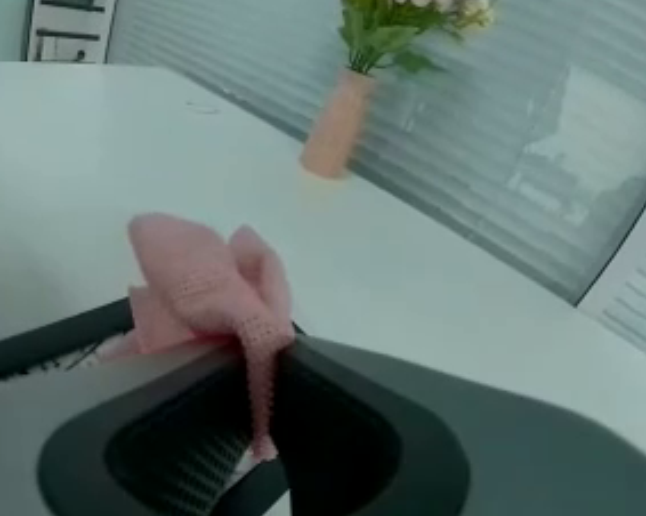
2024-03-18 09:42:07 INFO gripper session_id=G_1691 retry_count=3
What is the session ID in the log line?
G_1691
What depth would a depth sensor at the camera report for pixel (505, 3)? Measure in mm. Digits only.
311
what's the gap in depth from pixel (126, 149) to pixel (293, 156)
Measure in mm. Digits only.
138
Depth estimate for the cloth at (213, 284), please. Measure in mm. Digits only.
113
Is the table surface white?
Yes, it is white.
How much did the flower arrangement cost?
Can't tell from the photo.
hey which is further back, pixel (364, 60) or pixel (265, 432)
pixel (364, 60)
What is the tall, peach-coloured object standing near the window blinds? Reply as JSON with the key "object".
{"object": "vase"}
